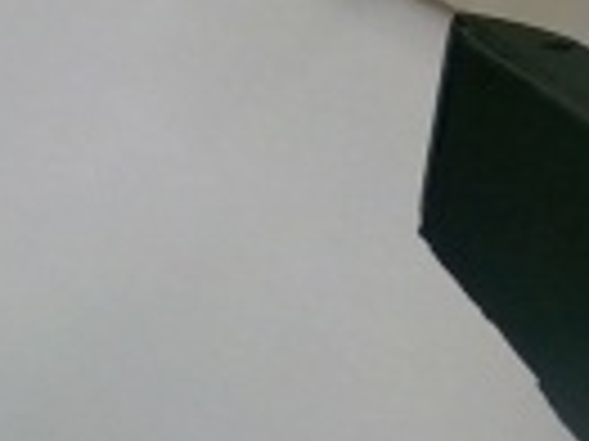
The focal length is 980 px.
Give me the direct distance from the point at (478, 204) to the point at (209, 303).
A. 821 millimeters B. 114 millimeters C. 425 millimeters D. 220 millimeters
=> D. 220 millimeters
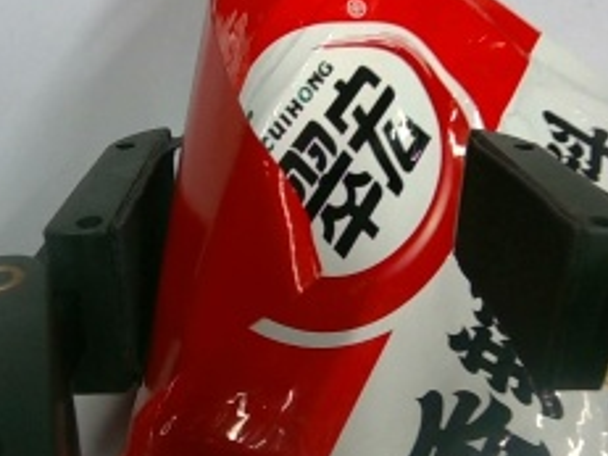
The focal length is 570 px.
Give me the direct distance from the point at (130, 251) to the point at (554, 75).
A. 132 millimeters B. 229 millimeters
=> A. 132 millimeters
